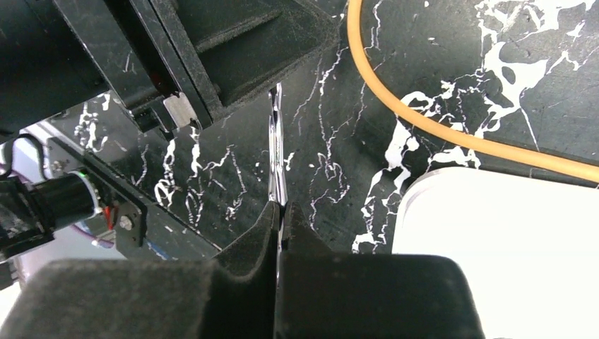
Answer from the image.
Question: camera to the point at 239,75 distance pls
(Unit: centimetres) Number only.
Answer: 11.7

Question: How far is the point at 70,157 from where the picture was taken? (Unit: centimetres) Number only.
Answer: 40.6

Question: Which has the larger distance to the camera, the point at 556,55 or the point at 520,285?
Answer: point at 520,285

Question: Determine whether the point at 443,174 is positioned at a distance of less than 9.3 cm from the camera. Yes or no?
Answer: No.

Question: Please report the distance between the lens and the point at 230,221. (Unit: centimetres) Number only.
Answer: 29.3

Question: Let me know the depth of the point at 422,150. (Unit: centimetres) Number only.
Answer: 18.6

Question: Distance between the point at 520,285 and the point at 556,55 please
(Unit: centimetres) Number only.
Answer: 11.9

